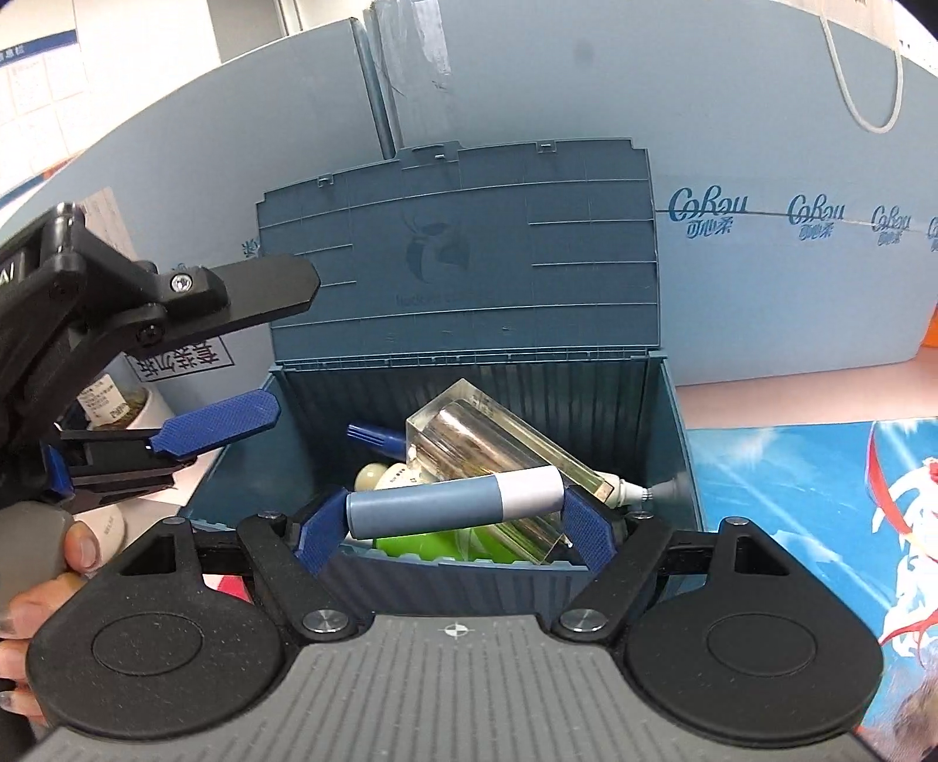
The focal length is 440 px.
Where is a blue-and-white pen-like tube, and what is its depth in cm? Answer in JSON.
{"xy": [451, 503], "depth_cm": 11.8}
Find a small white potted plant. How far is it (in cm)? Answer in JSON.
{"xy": [125, 408], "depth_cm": 29.4}
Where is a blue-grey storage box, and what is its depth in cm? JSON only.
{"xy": [675, 421], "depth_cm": 15.9}
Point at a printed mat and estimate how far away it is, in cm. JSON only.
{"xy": [821, 499], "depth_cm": 19.3}
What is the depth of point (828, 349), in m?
0.253
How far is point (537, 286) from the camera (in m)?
0.193
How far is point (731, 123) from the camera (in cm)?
16.8
